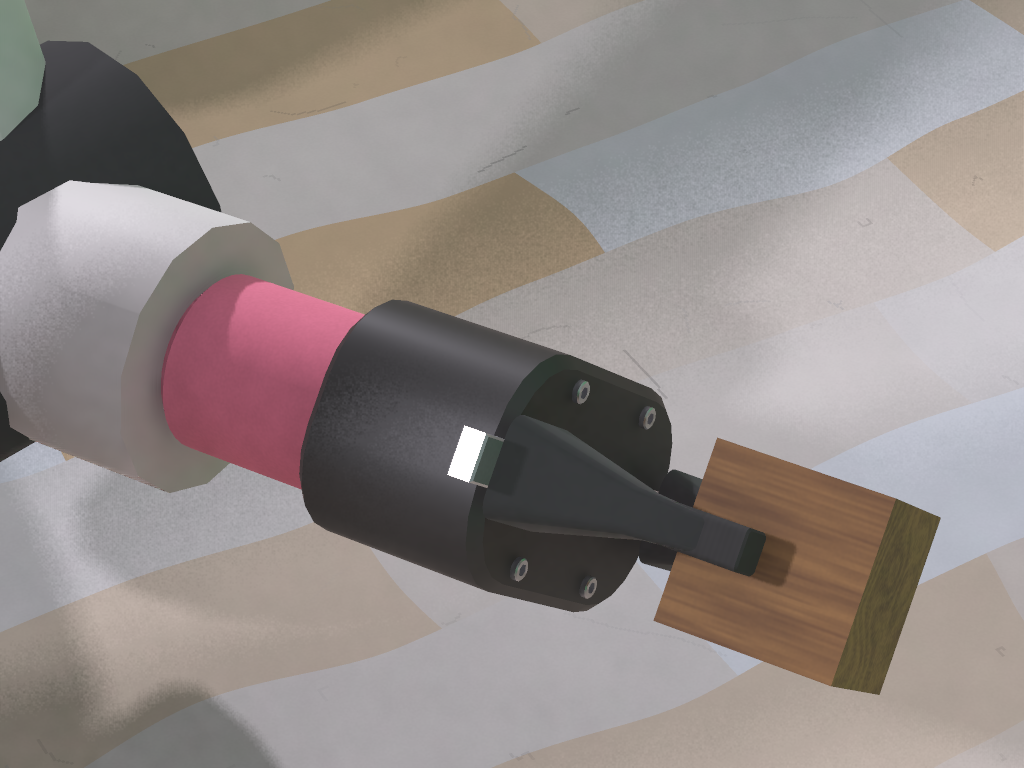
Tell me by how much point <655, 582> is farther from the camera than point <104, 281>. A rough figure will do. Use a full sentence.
The range offset of point <655, 582> beyond point <104, 281> is 11 centimetres.
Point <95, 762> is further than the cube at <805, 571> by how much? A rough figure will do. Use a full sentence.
The depth gap between the cube at <805, 571> and the farther point <95, 762> is 13 centimetres.
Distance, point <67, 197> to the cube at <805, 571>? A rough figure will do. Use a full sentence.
The distance from point <67, 197> to the cube at <805, 571> is 20 centimetres.
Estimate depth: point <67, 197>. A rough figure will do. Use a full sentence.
Point <67, 197> has a depth from the camera of 70 centimetres.
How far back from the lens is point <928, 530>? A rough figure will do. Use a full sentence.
From the lens, point <928, 530> is about 64 centimetres away.
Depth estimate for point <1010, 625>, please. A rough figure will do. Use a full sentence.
Seen from the camera, point <1010, 625> lies at a depth of 78 centimetres.
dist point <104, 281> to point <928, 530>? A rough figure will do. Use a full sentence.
Going straight from point <104, 281> to point <928, 530> covers 19 centimetres.
